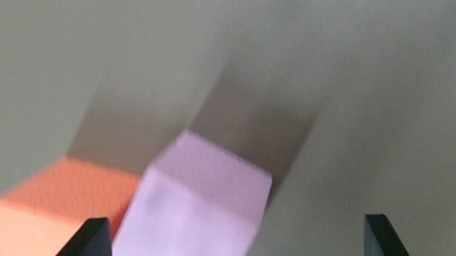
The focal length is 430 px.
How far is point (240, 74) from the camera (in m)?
0.243
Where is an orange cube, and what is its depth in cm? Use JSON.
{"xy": [41, 212], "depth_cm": 21.8}
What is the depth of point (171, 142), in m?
0.257
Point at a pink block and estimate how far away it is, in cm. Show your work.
Location: (192, 221)
Endpoints: (135, 196), (244, 255)
Span in pixels = √((244 − 135)² + (255 − 196)²) = 124 px
True span ≈ 5.9 cm
Distance = focal length × true span / span in pixels = 430 × 5.9 / 124 = 20.5 cm
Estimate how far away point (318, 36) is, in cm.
23.3
